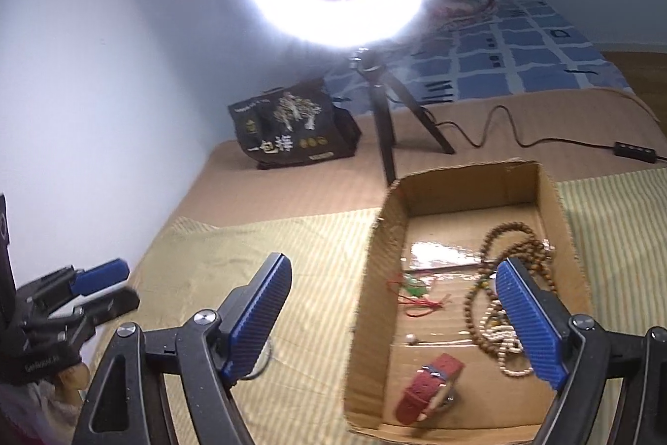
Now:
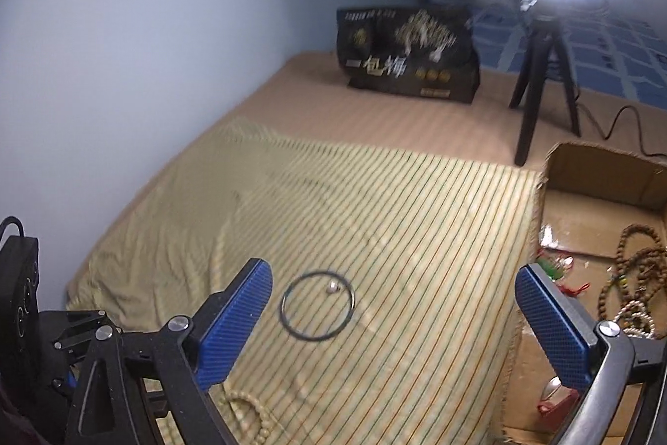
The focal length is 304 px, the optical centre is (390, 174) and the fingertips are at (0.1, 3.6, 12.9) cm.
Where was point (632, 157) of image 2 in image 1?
[476, 166]
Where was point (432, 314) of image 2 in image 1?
[324, 343]
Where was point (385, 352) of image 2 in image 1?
[296, 378]
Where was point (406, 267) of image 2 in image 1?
[303, 311]
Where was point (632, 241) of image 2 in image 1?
[499, 242]
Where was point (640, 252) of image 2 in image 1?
[506, 251]
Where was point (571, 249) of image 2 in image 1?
[432, 266]
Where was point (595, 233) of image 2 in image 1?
[459, 244]
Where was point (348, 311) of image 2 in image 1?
[268, 353]
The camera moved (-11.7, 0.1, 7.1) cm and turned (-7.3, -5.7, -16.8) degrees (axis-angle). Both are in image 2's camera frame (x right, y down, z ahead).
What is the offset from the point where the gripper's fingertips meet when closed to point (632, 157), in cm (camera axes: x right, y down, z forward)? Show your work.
Same point in image 1: (476, 166)
Lens distortion: too large to triangulate
Depth by eye ≈ 23.3 cm
Right of the camera ≈ 24.3 cm
Down from the camera ≈ -1.7 cm
Offset = (right, down, depth) - fingertips = (24.3, -1.7, 23.3) - (0.1, 3.6, 12.9) = (24.2, -5.3, 10.4) cm
Would closing now pinch that exact spot? no
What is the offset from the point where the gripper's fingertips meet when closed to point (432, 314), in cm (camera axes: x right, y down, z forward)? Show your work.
Same point in image 1: (324, 343)
Lens distortion: too large to triangulate
Depth by eye ≈ 22.9 cm
Right of the camera ≈ 3.5 cm
Down from the camera ≈ 11.4 cm
Offset = (right, down, depth) - fingertips = (3.5, 11.4, 22.9) - (0.1, 3.6, 12.9) = (3.4, 7.8, 10.0) cm
Would closing now pinch that exact spot? no
